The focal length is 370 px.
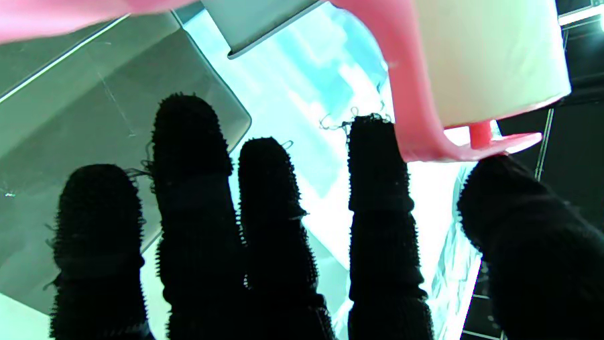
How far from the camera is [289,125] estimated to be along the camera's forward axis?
626 mm

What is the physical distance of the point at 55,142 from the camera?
0.413m

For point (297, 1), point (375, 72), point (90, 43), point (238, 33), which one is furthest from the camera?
point (375, 72)

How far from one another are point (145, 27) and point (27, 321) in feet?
1.196

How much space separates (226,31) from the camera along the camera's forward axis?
389 mm

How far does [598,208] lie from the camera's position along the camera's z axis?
2786 millimetres

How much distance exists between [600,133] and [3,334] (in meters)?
3.970

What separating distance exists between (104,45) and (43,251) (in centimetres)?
24.6

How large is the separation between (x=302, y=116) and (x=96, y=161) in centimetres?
33.1

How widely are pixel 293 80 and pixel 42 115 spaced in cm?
37.0

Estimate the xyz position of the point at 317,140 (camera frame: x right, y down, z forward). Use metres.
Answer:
(0.029, -0.053, 0.660)

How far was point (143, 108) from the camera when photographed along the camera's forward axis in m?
0.473

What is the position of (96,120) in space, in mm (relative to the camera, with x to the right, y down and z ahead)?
(-239, -58, 440)

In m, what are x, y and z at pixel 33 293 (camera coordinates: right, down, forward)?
(-0.273, 0.126, 0.384)

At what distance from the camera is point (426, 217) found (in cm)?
87.4

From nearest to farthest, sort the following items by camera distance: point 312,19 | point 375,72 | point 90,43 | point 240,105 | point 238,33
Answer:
point 238,33
point 90,43
point 240,105
point 312,19
point 375,72

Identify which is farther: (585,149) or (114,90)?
(585,149)

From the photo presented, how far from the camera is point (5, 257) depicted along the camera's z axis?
14.73 inches

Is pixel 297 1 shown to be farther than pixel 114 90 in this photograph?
No

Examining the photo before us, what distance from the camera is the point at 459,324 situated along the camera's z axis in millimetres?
919

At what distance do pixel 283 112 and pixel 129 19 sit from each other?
0.253m

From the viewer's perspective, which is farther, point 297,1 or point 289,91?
point 289,91

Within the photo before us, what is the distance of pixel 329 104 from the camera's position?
0.696 m
